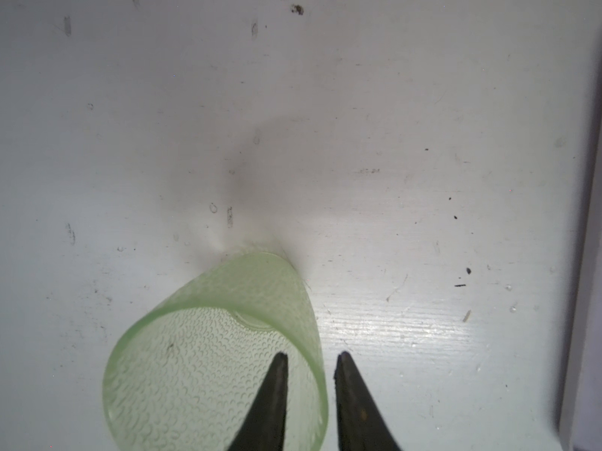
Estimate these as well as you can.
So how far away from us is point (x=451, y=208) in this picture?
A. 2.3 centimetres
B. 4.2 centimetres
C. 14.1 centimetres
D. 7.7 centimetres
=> C
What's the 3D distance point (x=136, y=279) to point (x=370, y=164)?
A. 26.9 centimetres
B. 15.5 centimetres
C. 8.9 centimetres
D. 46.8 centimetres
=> B
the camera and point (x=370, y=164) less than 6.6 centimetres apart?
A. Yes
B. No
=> B
